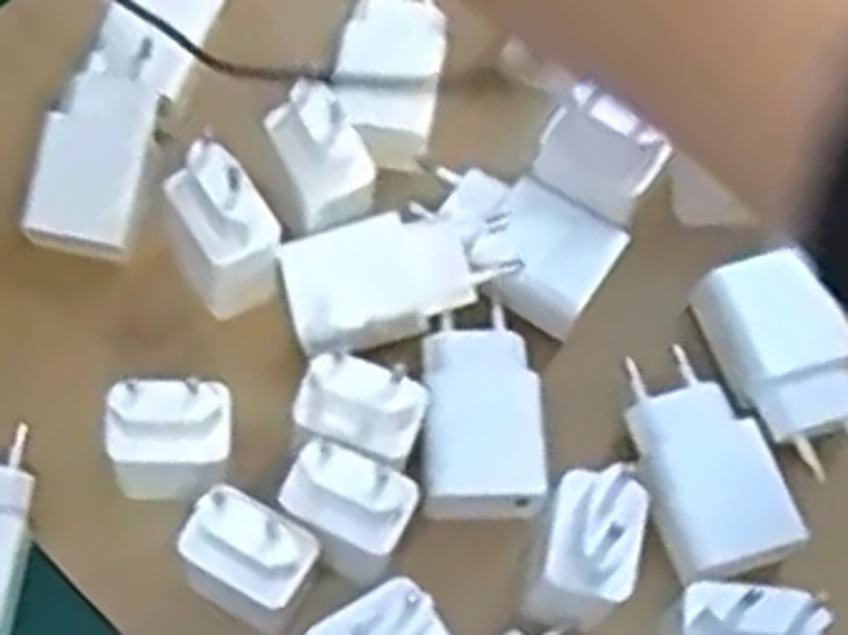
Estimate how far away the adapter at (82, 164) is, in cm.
52.8
